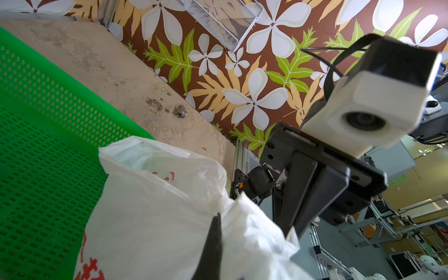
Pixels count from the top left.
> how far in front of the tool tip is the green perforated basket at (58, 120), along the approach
21.0 cm.
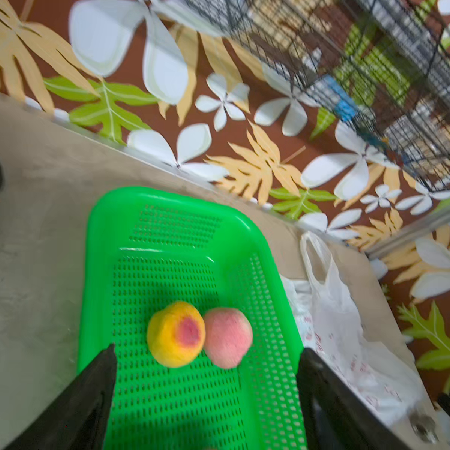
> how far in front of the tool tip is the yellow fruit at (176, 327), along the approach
14.3 cm.
